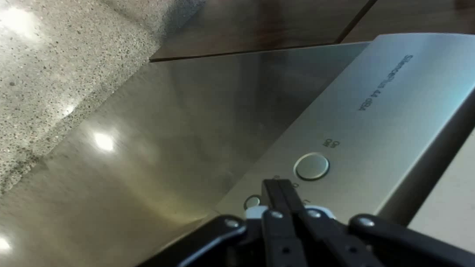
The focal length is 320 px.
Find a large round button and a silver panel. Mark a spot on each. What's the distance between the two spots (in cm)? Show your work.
Large round button: pixel (311, 166), depth ≈ 20.6 cm
Silver panel: pixel (380, 127), depth ≈ 20.3 cm
Difference across the image ≈ 4.9 cm
Depth difference = 20.6 - 20.3 = 0.3 cm
Straight-line distance = √(difference across the image² + depth difference²) = √(4.9² + 0.3²) = 4.9 cm
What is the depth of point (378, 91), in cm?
22.4
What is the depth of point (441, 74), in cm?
20.9
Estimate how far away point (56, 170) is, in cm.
64.4
